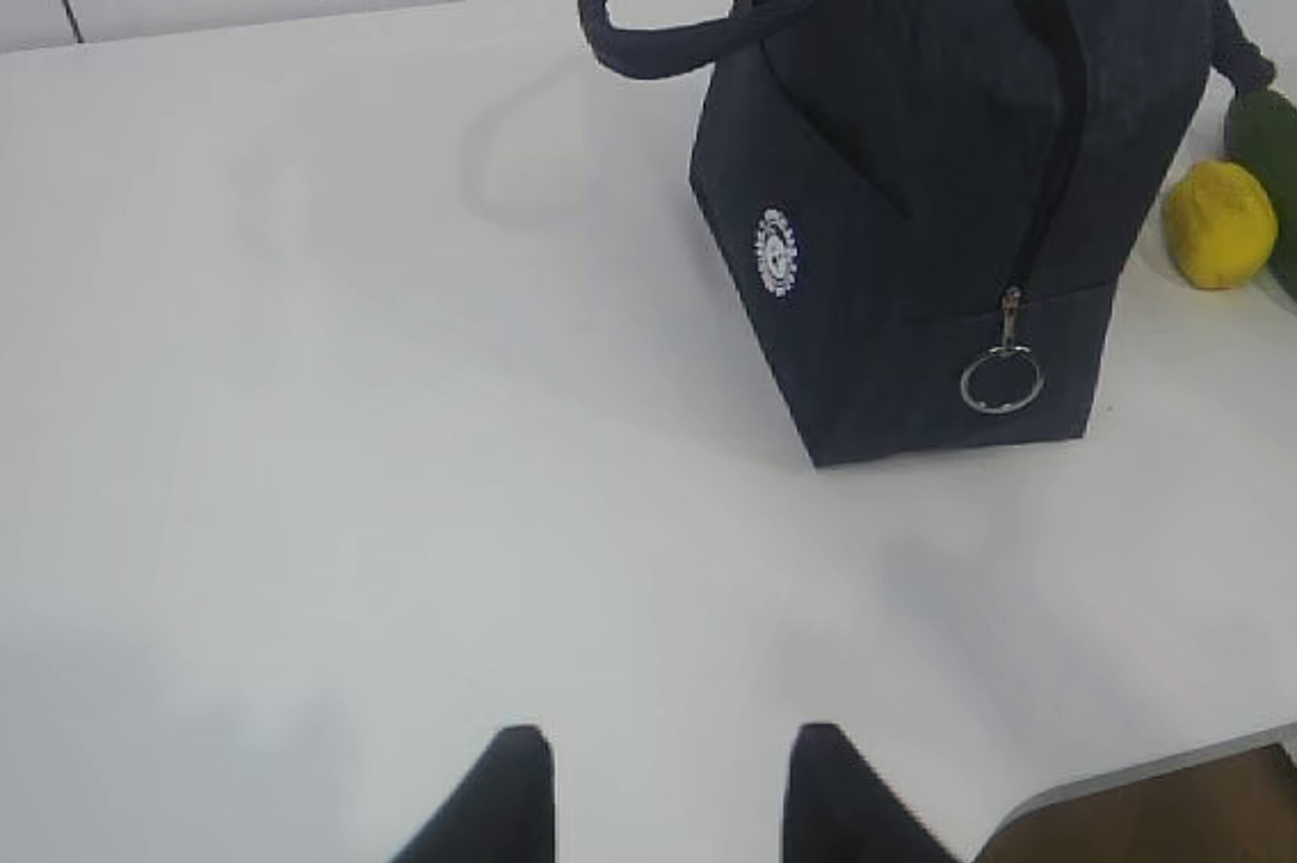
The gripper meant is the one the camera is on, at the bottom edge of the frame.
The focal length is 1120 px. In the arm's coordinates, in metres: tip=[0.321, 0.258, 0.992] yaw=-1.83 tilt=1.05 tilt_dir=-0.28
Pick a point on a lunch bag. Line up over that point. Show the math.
Lunch bag: at (903, 206)
Spot straight below the gripper: below the image
Gap right in the image ~ 0.077 m
Gap up in the image ~ 0.246 m
Image right, in the arm's axes = (cos(yaw), sin(yaw)) = (cos(-1.83), sin(-1.83)) = (-0.256, -0.967)
Image up, in the arm's axes = (-sin(yaw), cos(yaw)) = (0.967, -0.256)
Move = gap right * image right + gap up * image up = 0.077 * (-0.256, -0.967) + 0.246 * (0.967, -0.256) = (0.218, -0.137) m
Goal = tip + move = (0.321, 0.258) + (0.218, -0.137) = (0.539, 0.121) m
Length of the move = sqrt(0.218**2 + (-0.137)**2) = 0.257 m
Lined up to begin with (within 0.02 m)? 0.257 >= 0.02, so no
